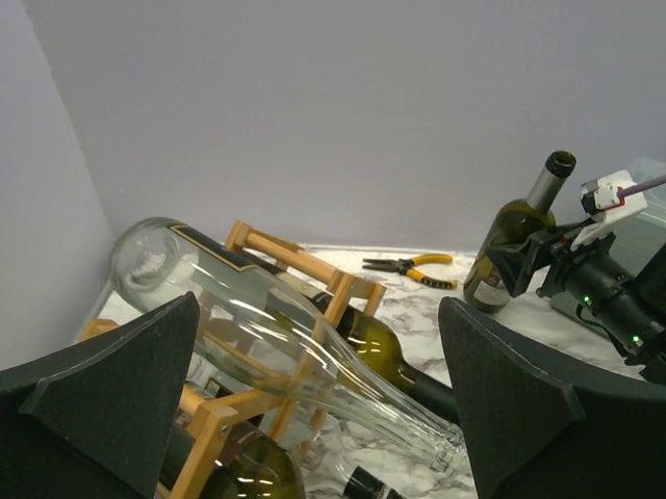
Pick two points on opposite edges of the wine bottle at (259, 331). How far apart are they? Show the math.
Physical size ~ 30.3 cm
Edge pixels: (121, 237), (460, 469)
Size in pixels = sqrt((460 - 121)**2 + (469 - 237)**2) = 411 px
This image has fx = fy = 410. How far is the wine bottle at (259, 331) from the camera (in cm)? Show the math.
Depth = focal length * physical size / size in pixels = 410 * 30.3 / 411 = 30.2 cm
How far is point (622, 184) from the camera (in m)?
0.377
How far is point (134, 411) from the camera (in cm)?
10.3
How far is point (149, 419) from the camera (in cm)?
11.1
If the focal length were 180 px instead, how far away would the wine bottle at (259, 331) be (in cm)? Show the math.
Depth = focal length * physical size / size in pixels = 180 * 30.3 / 411 = 13.3 cm
